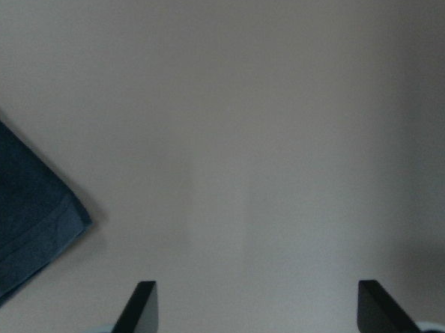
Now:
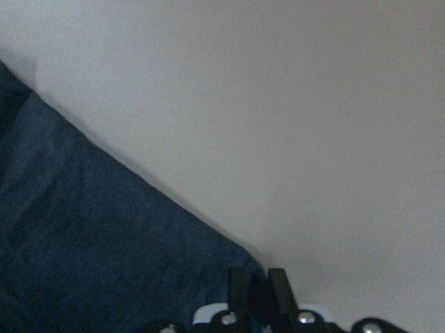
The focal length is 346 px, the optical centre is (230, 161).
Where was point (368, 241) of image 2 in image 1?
[158, 194]
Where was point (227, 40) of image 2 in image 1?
[96, 22]
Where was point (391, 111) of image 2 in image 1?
[201, 110]
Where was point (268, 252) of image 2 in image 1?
[85, 189]
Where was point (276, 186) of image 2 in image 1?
[103, 144]
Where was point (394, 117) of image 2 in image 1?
[202, 115]
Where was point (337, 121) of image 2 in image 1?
[162, 108]
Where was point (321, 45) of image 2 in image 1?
[167, 48]
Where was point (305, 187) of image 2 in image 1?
[125, 149]
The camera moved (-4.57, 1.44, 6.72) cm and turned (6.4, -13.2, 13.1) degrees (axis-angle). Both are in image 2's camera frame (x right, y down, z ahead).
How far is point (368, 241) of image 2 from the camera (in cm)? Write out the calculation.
In image 1: (158, 194)
Lens distortion: small
Without the rotation = (158, 194) rotated by (-6.4, 13.2, -13.1) degrees = (251, 239)
Disparity in x = 251 - 368 = -117 px
Pixels from centre = 251 - 230 = 21 px
Depth = (focal length × move right - pixels from centre × move ahead) / disparity = (346 × (-4.57) - 21 × 6.72) / (-117) = (-1581.22 - 141.12) / (-117) = -1722.34 / (-117) = 14.7 cm
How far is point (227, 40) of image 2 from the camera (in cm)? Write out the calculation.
In image 1: (96, 22)
Lens distortion: small
Without the rotation = (96, 22) rotated by (-6.4, 13.2, -13.1) degrees = (163, 94)
Disparity in x = 163 - 227 = -64 px
Pixels from centre = 163 - 230 = -67 px
Depth = (focal length × move right - pixels from centre × move ahead) / disparity = (346 × (-4.57) - (-67) × 6.72) / (-64) = (-1581.22 - (-450.24)) / (-64) = -1130.98 / (-64) = 17.7 cm
